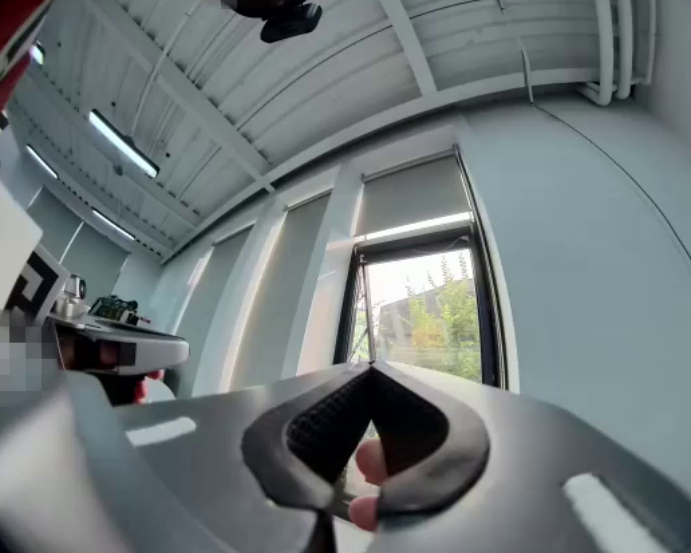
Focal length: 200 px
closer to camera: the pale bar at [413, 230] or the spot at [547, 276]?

the spot at [547, 276]

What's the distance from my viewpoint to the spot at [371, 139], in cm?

143 centimetres

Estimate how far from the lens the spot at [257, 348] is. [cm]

131 centimetres

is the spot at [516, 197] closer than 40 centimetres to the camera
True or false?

false

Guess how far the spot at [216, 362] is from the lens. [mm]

1330 millimetres

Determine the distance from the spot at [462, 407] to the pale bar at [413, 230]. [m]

1.12 metres

